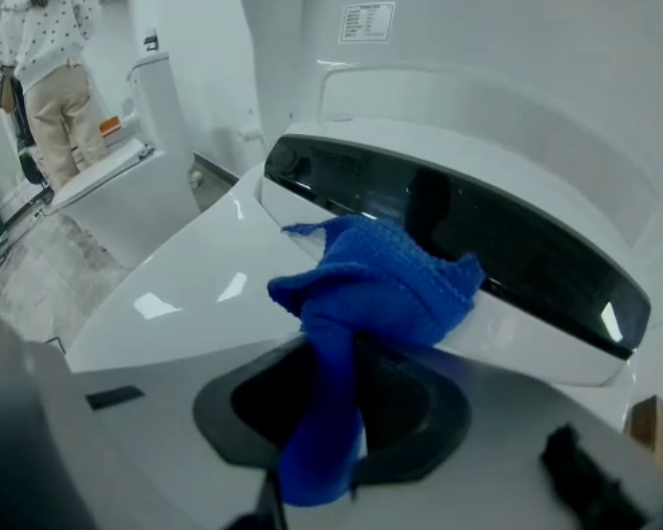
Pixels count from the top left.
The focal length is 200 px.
pixel (218,191) vs the dark panel located at (478,234) nearer	The dark panel located at (478,234).
pixel (231,255) vs the blue cloth located at (373,279) nearer	The blue cloth located at (373,279).
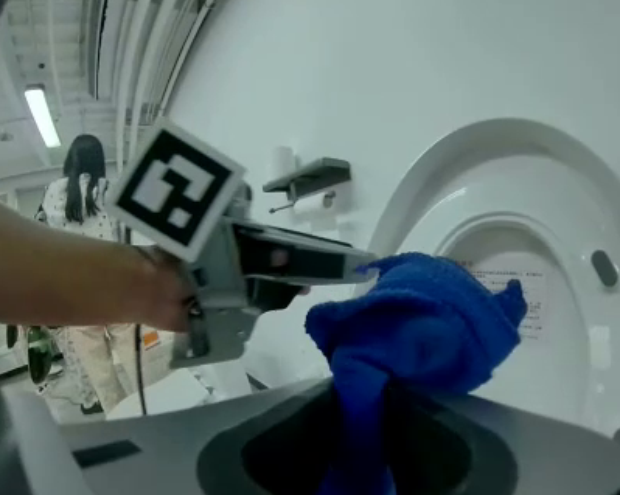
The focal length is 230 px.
the cloth located at (417,320) vs pixel (435,250) nearer	The cloth located at (417,320).
pixel (442,399) vs pixel (480,244) nearer	Pixel (442,399).
